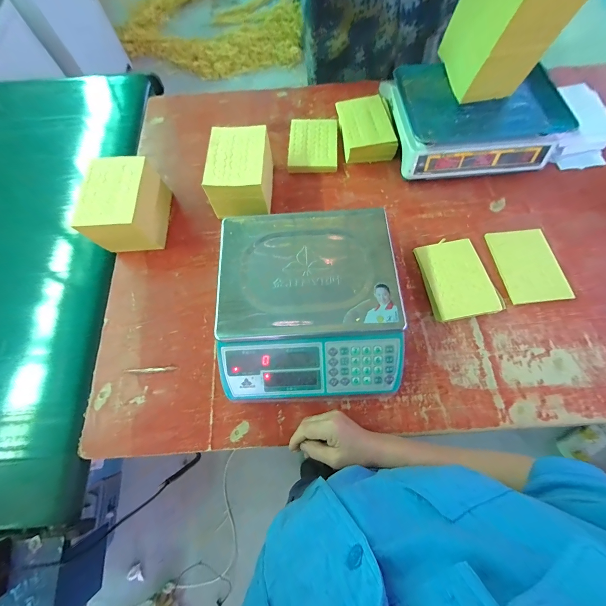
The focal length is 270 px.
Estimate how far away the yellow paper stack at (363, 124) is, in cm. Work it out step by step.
Edge pixels: (362, 97), (373, 162)
Actual size ≈ 16.1 cm
Size in pixels = √((373 - 362)² + (162 - 97)²) = 66 px
Distance from the camera = focal length × actual size / size in pixels = 270 × 16.1 / 66 = 65.9 cm
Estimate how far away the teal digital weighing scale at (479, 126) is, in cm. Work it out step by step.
Edge pixels: (395, 123), (572, 112)
Actual size ≈ 40.6 cm
Size in pixels = √((572 - 395)² + (123 - 112)²) = 177 px
Distance from the camera = focal length × actual size / size in pixels = 270 × 40.6 / 177 = 61.9 cm
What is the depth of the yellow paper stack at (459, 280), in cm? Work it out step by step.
Edge pixels: (447, 241), (471, 317)
Actual size ≈ 15.7 cm
Size in pixels = √((471 - 447)² + (317 - 241)²) = 80 px
Distance from the camera = focal length × actual size / size in pixels = 270 × 15.7 / 80 = 53.0 cm
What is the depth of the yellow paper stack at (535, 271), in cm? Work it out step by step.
Edge pixels: (484, 235), (575, 297)
Actual size ≈ 22.1 cm
Size in pixels = √((575 - 484)² + (297 - 235)²) = 110 px
Distance from the camera = focal length × actual size / size in pixels = 270 × 22.1 / 110 = 54.2 cm
